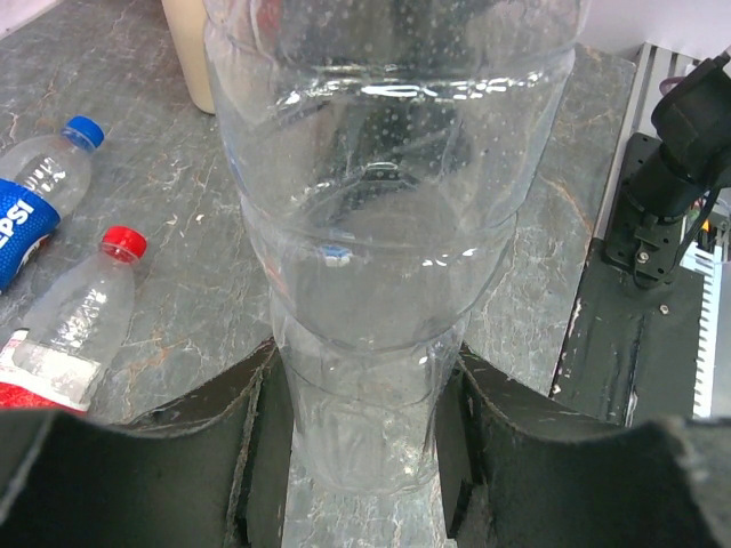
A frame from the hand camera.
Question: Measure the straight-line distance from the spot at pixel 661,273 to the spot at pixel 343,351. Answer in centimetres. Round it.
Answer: 43 centimetres

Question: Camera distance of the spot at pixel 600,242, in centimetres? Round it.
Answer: 45 centimetres

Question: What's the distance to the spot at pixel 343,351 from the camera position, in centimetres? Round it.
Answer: 11 centimetres

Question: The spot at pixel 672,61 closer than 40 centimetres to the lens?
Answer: no

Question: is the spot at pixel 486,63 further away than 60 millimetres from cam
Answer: yes

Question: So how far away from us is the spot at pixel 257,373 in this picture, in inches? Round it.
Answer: 4 inches

